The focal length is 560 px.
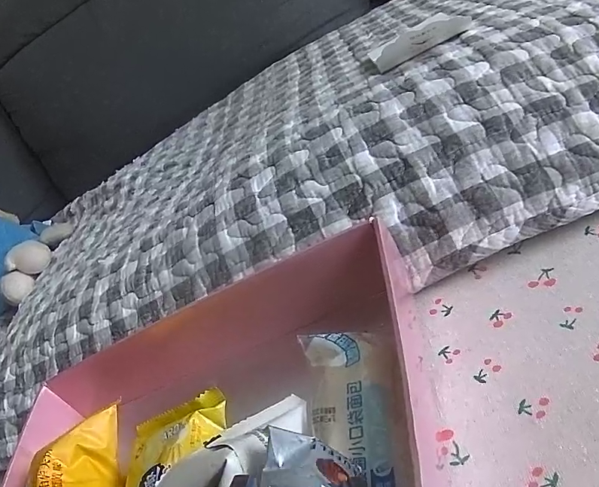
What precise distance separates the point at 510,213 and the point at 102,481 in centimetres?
25.3

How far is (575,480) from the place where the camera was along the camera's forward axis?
165 millimetres

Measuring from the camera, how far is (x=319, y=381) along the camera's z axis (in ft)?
0.771

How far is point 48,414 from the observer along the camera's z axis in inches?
13.22

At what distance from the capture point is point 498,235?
0.274 m

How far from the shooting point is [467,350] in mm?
246

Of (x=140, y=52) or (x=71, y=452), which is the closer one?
(x=71, y=452)

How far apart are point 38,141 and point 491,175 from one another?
775mm

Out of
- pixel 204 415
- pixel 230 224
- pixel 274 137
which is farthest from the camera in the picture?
pixel 274 137

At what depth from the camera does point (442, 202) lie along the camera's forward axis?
0.289 meters

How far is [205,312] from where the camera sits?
0.307 m

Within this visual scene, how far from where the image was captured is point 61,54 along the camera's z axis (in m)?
0.790

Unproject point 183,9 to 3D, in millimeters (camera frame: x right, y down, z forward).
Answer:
(-162, -343, 747)

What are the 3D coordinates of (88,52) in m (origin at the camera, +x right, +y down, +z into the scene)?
(-0.314, -0.304, 0.780)

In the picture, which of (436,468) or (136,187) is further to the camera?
(136,187)

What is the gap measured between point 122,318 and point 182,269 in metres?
0.059

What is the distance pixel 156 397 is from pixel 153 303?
0.214 feet

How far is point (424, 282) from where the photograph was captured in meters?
0.290

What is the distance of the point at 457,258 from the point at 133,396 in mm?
220

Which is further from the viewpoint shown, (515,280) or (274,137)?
(274,137)

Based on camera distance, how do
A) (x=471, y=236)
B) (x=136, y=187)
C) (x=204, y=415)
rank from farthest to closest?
(x=136, y=187) → (x=471, y=236) → (x=204, y=415)

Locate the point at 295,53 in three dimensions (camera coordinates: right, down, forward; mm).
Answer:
(-5, -250, 704)

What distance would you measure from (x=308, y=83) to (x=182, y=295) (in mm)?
269
